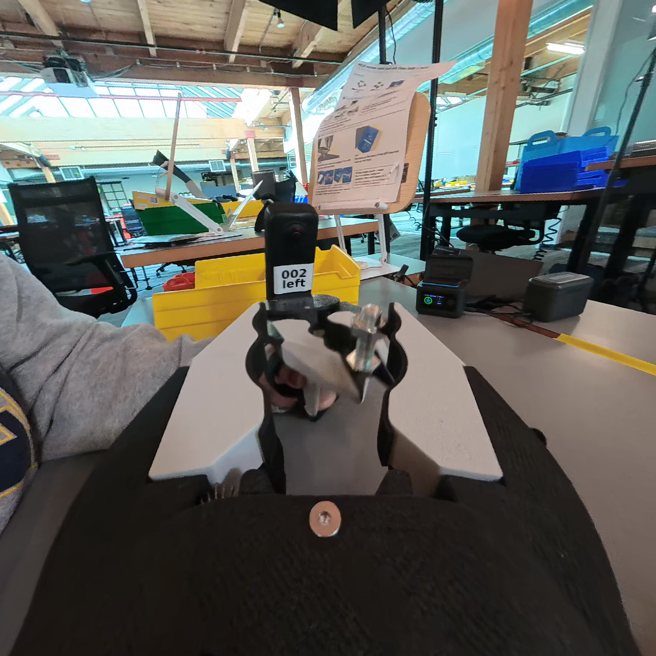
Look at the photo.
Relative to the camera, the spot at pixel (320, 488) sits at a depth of 21.1 centimeters.
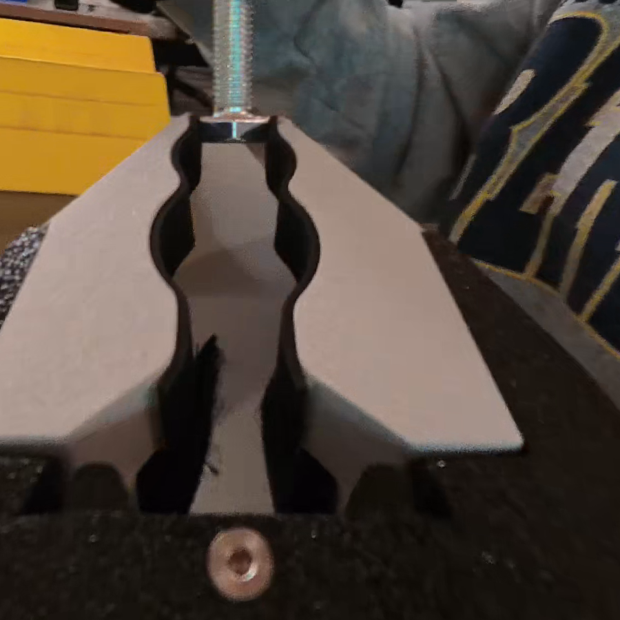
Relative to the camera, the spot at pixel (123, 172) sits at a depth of 10.2 centimeters.
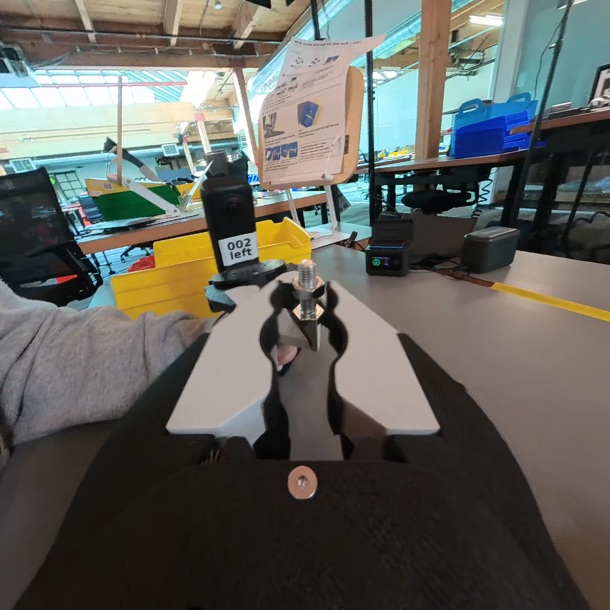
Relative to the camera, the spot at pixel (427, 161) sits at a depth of 171.5 centimeters.
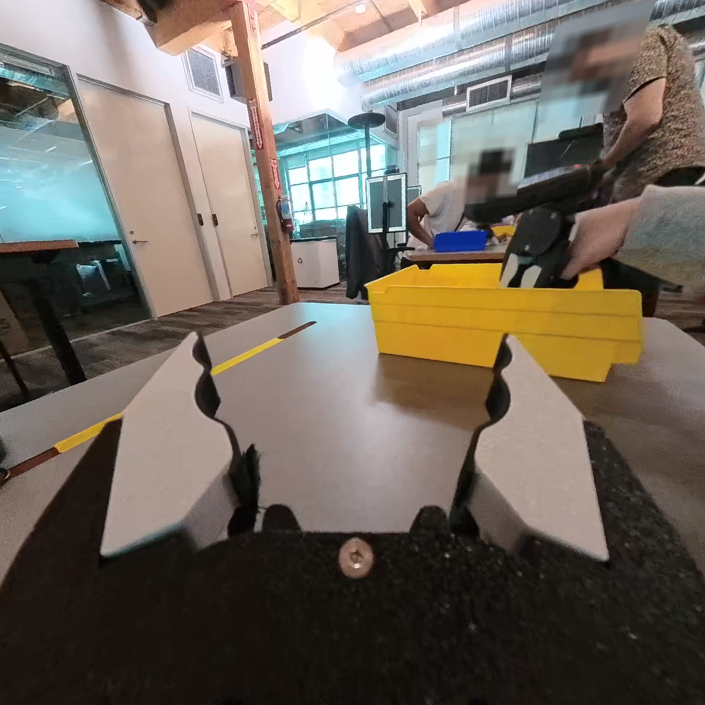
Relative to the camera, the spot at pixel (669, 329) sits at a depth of 44.4 centimeters.
